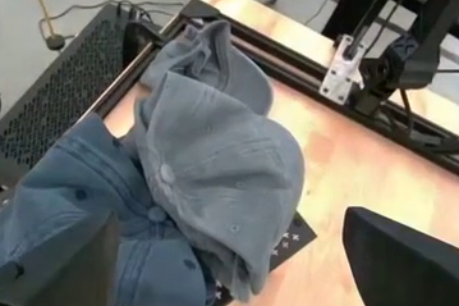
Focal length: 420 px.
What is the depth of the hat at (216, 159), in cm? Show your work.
Real size ~ 16.7 cm
Edges: (159, 86), (279, 239)
Apparent size = sqrt((279 - 159)**2 + (239 - 86)**2) = 194 px
Depth = focal length * real size / apparent size = 420 * 16.7 / 194 = 36.2 cm
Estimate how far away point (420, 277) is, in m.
0.076
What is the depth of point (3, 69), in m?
1.718
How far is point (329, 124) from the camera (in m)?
0.734
